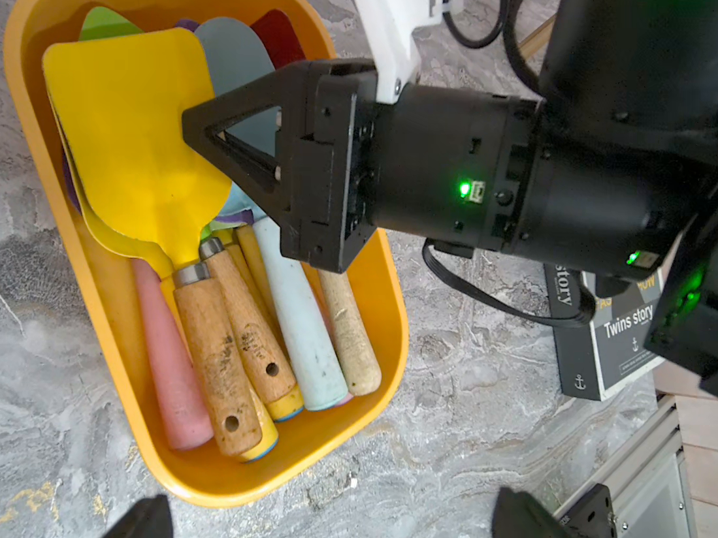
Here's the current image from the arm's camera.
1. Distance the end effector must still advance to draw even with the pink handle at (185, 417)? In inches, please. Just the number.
4.1
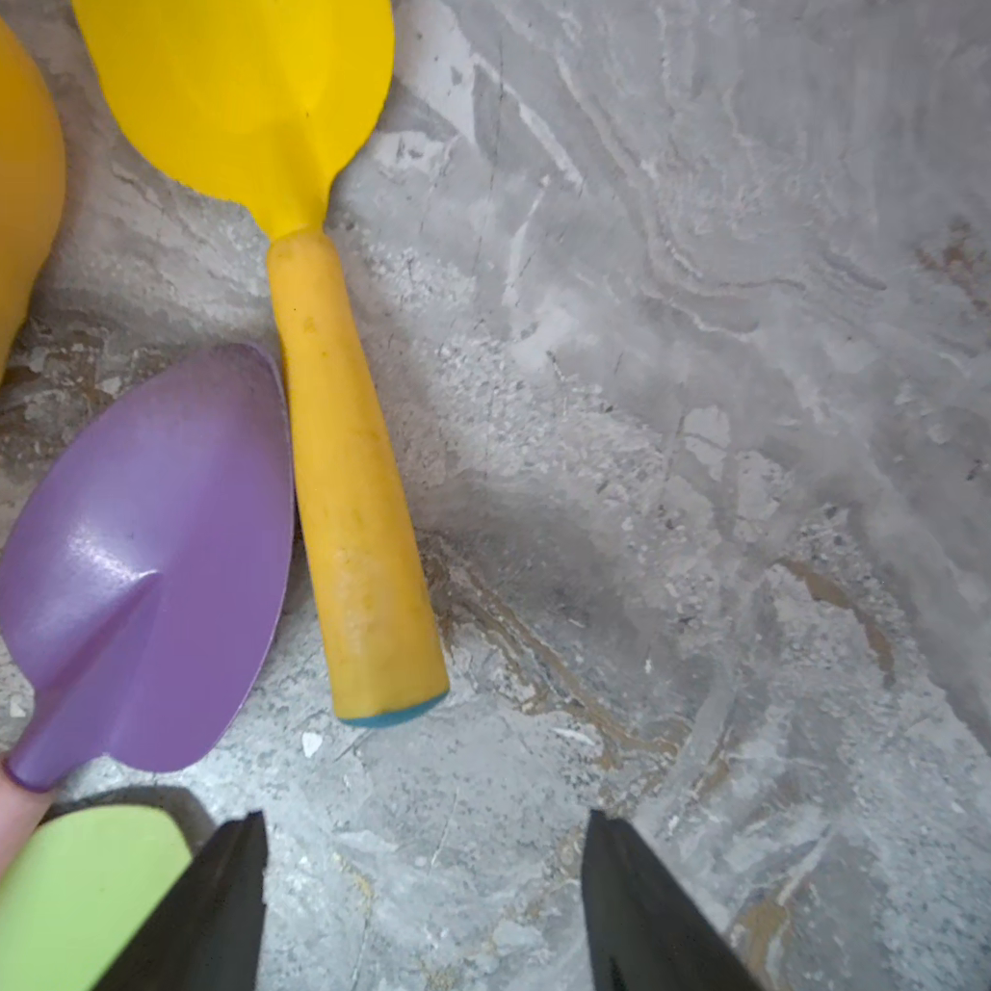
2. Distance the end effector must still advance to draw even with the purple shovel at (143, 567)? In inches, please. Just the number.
2.8
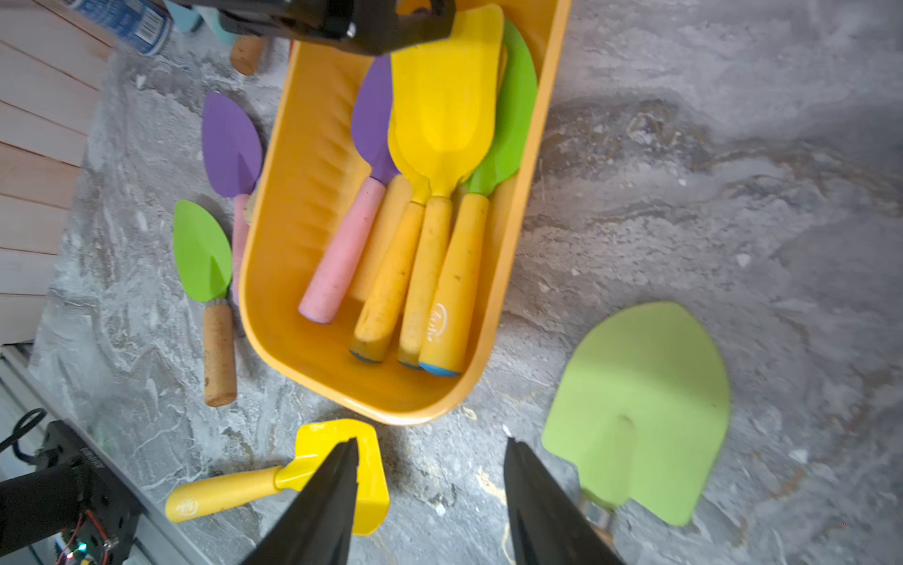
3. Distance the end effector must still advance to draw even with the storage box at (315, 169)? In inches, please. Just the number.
6.6
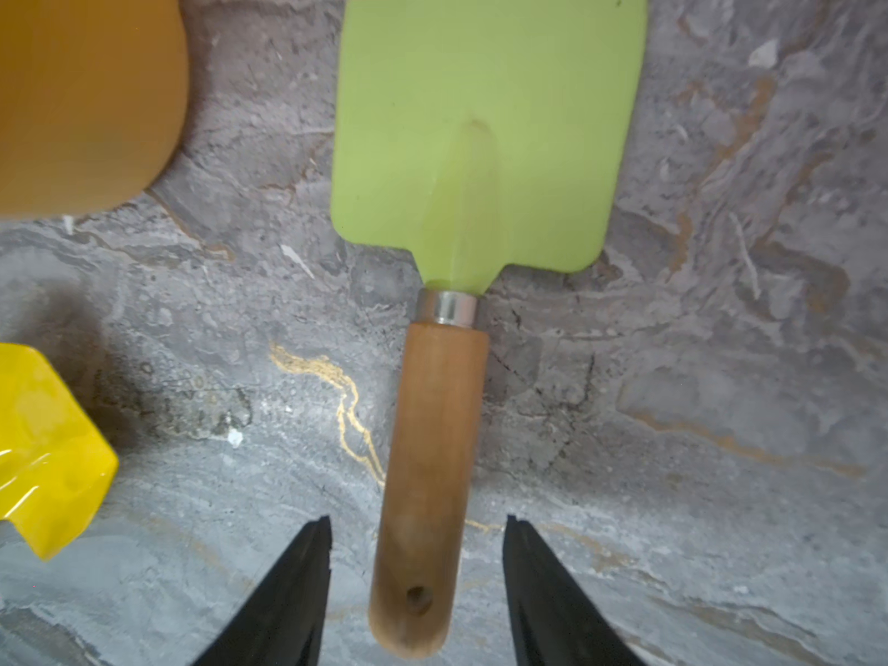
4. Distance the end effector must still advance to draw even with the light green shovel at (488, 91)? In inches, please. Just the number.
2.0
